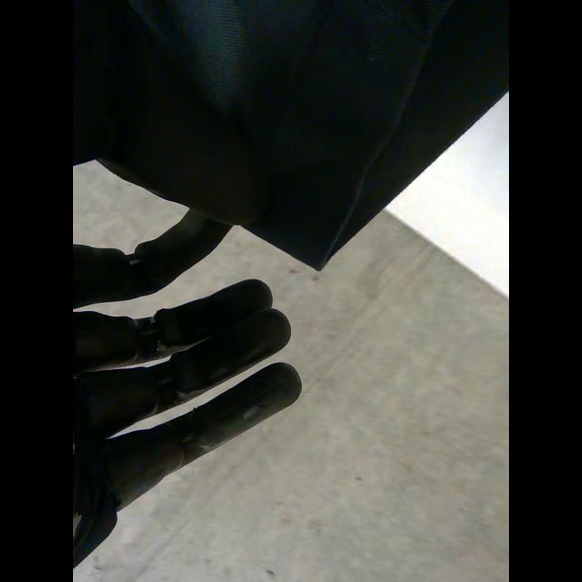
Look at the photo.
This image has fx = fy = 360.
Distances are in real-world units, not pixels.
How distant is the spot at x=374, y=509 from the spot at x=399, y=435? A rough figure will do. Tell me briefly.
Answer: Straight line: 4 inches.
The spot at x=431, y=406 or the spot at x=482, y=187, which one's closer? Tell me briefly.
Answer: The spot at x=482, y=187 is the nearer one.
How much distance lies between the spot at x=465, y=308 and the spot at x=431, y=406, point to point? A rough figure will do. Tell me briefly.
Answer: They're about 6 inches apart.
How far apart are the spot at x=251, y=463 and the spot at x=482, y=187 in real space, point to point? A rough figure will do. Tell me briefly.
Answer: About 18 inches, straight-line.
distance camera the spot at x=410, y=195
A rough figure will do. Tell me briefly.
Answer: 18 inches or so.
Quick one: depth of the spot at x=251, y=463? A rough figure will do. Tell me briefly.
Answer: Roughly 20 inches from the viewpoint.
